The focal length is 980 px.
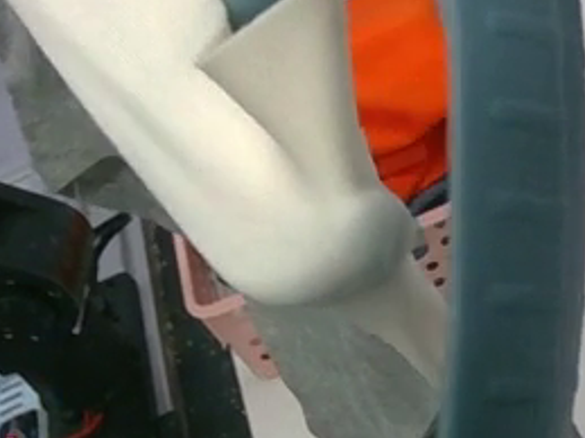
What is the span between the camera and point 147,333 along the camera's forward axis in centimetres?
72.0

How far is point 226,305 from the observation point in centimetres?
58.8

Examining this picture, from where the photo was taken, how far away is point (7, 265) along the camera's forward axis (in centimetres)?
58.9

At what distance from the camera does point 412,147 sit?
0.613 meters

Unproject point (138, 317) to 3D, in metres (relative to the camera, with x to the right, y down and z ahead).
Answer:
(-0.105, 0.071, 0.738)

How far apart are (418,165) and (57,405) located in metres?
0.276

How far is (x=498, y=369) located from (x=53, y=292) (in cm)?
55.7

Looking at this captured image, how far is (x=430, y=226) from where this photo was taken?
0.582 metres

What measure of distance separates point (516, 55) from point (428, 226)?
20.44 inches

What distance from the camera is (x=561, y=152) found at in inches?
2.60

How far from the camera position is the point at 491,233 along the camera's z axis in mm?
66

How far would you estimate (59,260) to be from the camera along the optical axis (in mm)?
613

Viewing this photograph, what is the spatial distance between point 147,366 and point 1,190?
0.492 feet

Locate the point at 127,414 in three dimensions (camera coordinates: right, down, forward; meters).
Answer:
(-0.102, 0.126, 0.659)

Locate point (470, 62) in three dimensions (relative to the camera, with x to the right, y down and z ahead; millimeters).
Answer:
(12, -11, 67)

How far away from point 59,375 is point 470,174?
60.4cm

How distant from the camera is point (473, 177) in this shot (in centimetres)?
6.6
